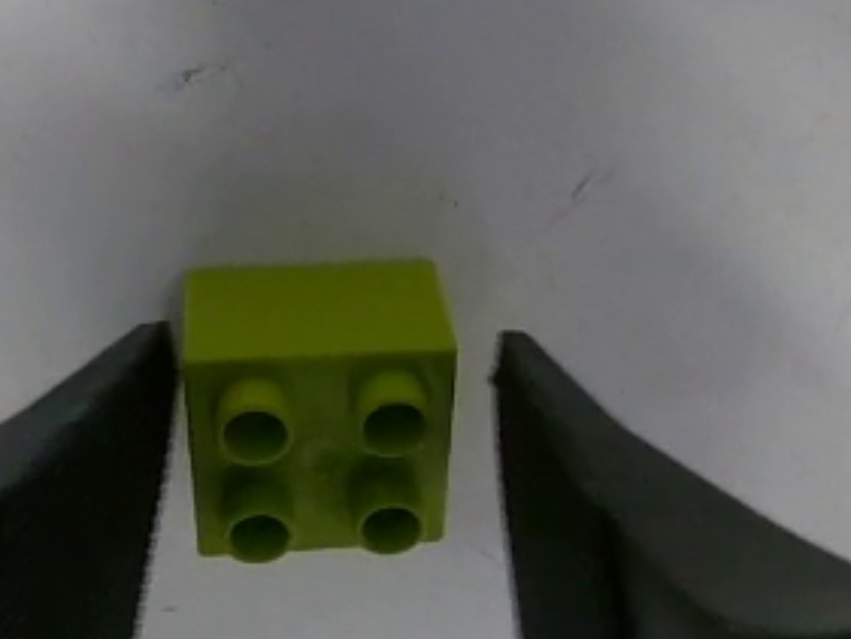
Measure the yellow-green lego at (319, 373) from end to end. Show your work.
Real span ≈ 3.4 cm
Endpoints: (315, 267), (327, 545)
Apparent span = √((327 - 315)² + (545 - 267)²) = 278 px
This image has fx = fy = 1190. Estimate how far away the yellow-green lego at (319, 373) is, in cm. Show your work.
Distance from the camera = focal length × real span / apparent span = 1190 × 3.4 / 278 = 14.6 cm
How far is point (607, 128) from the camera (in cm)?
14.4
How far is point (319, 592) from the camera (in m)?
0.18
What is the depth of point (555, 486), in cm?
10.9
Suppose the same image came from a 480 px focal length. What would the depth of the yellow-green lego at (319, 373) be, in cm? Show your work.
Distance from the camera = focal length × real span / apparent span = 480 × 3.4 / 278 = 5.9 cm
